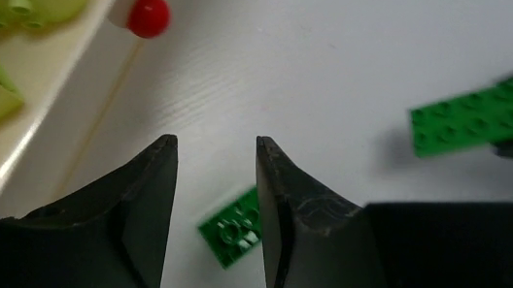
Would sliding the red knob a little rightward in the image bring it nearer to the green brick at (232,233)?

Yes.

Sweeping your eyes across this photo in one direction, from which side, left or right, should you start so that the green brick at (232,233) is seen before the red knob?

Right.

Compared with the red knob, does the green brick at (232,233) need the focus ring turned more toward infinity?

Yes.

